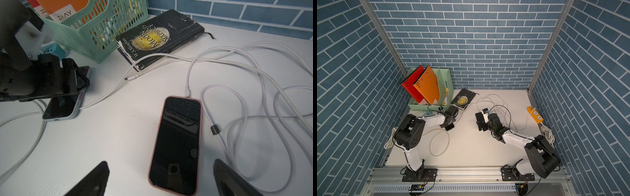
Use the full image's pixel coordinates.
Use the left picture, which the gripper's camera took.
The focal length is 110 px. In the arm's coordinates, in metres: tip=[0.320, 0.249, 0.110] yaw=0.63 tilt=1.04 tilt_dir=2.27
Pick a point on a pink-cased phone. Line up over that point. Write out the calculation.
Pink-cased phone: pixel (178, 135)
Where the gripper would land: (165, 170)
Offset right in the image ≈ 0.024 m
Offset up in the image ≈ 0.048 m
Image right, in the arm's axes = (cos(yaw), sin(yaw)) = (cos(0.63), sin(0.63)) = (0.808, 0.589)
Image up, in the arm's axes = (-sin(yaw), cos(yaw)) = (-0.589, 0.808)
Move = offset right × image right + offset up × image up = 0.024 × (0.808, 0.589) + 0.048 × (-0.589, 0.808) = (-0.009, 0.053) m
Goal = tip + move = (0.320, 0.249) + (-0.009, 0.053) = (0.311, 0.302) m
Length of the move = √((-0.009)² + 0.053²) = 0.054 m
Lined up before the move (within 0.02 m)? 0.054 ≥ 0.02, so no
